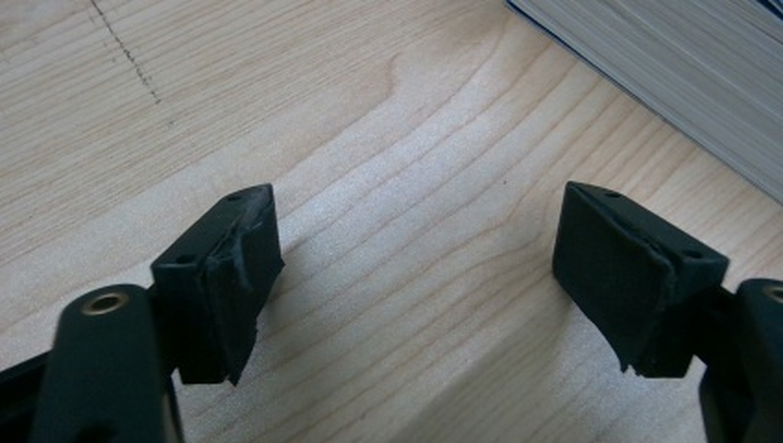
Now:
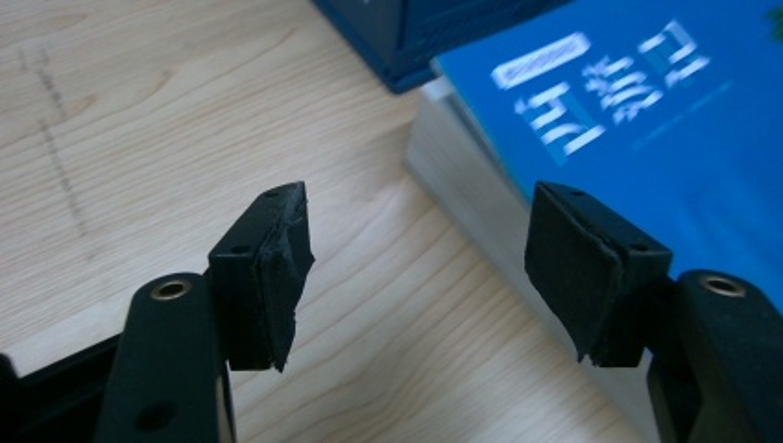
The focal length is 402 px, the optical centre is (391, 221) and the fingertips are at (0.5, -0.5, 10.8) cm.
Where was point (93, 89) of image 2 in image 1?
out of view
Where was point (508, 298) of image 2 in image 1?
[664, 126]
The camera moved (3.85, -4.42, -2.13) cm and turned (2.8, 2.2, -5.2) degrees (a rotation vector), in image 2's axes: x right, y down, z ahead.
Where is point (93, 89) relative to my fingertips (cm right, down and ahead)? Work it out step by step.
In image 1: out of view, so can't triangulate
Depth by eye ≈ 18.1 cm
Right of the camera ≈ -13.6 cm
Down from the camera ≈ -6.0 cm
Offset = (right, down, depth) - fingertips = (-13.6, -6.0, 18.1) - (0.5, -0.5, 10.8) = (-14.1, -5.5, 7.3) cm
Would the fingertips close on that exact spot? no
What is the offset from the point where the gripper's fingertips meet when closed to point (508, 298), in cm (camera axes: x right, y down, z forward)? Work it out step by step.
In image 1: (664, 126)
Lens distortion: small
Without the rotation = (664, 126) rotated by (-2.8, -2.2, 5.2) degrees = (646, 172)
Parallax in x = 646 - 508 = 138 px
Pixels from centre = 646 - 391 = 255 px
Depth = (focal length · move right - pixels from centre · move ahead) / parallax = (402 · 3.85 - 255 · (-2.13)) / 138 = (1547.7 - (-543.15)) / 138 = 2090.85 / 138 = 15.2 cm
Right of the camera = (x - centre x) · depth / focal length = (508 - 391) · 15.2 / 402 = 4.4 cm
Down from the camera = (y - centre y) · depth / focal length = (298 - 221) · 15.2 / 402 = 2.9 cm
Offset = (right, down, depth) - fingertips = (4.4, 2.9, 15.2) - (0.5, -0.5, 10.8) = (3.9, 3.4, 4.4) cm
Would the fingertips close on that exact spot? no
